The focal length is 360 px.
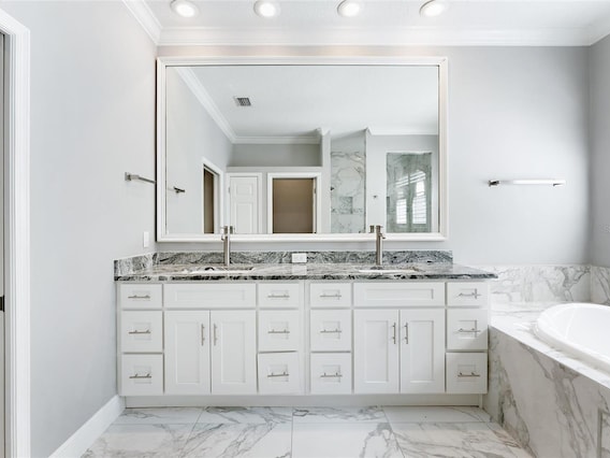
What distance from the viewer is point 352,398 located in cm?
219

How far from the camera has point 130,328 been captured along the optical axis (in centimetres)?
207

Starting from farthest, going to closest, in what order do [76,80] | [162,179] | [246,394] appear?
[162,179]
[246,394]
[76,80]

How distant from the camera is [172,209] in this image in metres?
2.61

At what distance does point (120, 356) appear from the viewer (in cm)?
206

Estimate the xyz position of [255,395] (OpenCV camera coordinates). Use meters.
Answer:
(-0.30, 0.98, 2.11)

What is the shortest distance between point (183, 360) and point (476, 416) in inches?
68.2

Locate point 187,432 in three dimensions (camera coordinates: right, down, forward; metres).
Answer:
(-0.63, 1.09, 1.91)

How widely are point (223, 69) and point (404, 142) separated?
141 cm

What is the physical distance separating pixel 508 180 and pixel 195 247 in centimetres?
230

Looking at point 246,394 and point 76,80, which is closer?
point 76,80

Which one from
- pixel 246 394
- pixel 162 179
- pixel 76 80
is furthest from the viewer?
pixel 162 179

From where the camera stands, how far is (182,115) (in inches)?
103

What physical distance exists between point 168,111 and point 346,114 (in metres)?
1.30

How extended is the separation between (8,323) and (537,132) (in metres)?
3.24

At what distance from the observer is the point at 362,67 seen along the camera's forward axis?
8.50ft

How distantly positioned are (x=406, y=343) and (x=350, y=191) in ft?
3.52

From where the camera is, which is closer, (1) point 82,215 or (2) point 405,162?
(1) point 82,215

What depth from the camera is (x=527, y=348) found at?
1763mm

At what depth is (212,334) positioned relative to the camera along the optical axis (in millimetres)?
2076

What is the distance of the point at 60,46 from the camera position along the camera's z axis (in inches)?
62.0

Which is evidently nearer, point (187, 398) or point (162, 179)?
point (187, 398)

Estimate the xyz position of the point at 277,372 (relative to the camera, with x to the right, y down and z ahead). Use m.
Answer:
(-0.16, 0.84, 2.10)
